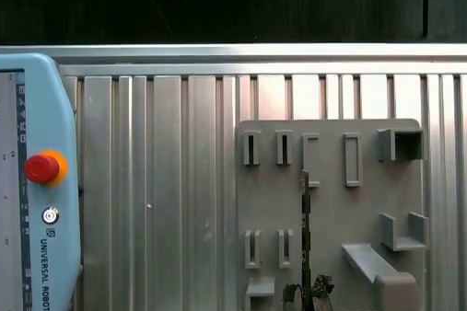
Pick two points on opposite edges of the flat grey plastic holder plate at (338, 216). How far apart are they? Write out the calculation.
True size ~ 21.2 cm
Edges: (330, 120), (335, 308)
Apparent size = sqrt((335 - 330)**2 + (308 - 120)**2) = 188 px
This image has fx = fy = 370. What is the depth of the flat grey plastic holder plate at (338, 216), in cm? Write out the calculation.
Distance from the camera = focal length * true size / apparent size = 370 * 21.2 / 188 = 41.7 cm
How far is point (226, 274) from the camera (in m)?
0.412
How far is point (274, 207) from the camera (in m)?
0.410
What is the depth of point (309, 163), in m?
0.404
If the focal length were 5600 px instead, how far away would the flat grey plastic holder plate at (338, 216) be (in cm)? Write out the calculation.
Distance from the camera = focal length * true size / apparent size = 5600 * 21.2 / 188 = 631.5 cm
